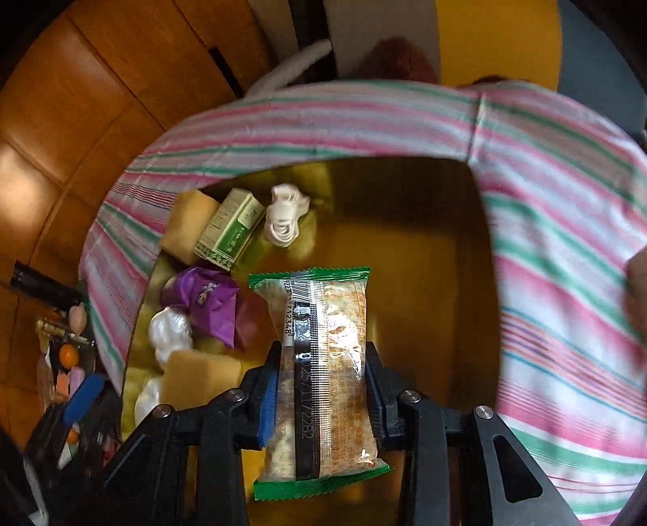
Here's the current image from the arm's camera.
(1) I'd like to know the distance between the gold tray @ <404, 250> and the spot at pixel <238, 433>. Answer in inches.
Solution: 6.7
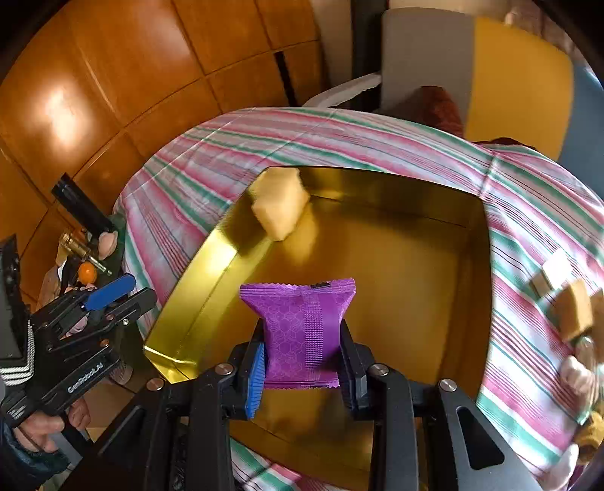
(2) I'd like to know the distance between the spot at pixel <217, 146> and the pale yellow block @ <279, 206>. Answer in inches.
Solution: 16.1
